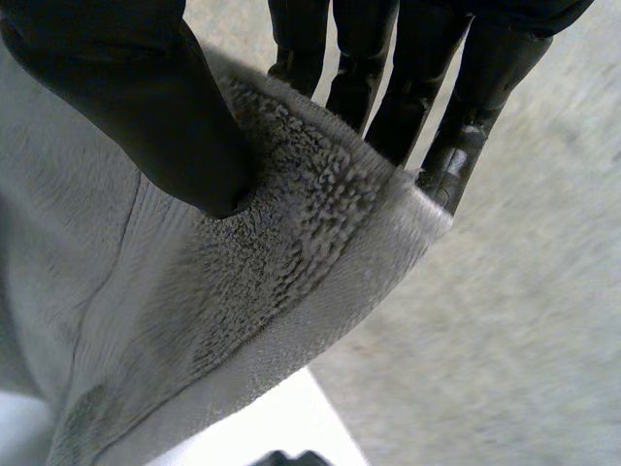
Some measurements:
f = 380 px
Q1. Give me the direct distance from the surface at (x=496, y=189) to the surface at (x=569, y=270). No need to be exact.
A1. 16 centimeters

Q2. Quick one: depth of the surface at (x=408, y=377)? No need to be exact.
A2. 65 centimeters

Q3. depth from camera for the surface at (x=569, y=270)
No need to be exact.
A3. 56 centimeters

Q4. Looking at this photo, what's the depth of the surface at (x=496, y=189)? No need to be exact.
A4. 59 centimeters

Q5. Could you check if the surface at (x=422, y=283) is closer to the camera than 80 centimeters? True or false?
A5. true

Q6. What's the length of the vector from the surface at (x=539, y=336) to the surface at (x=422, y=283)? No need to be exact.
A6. 19 centimeters

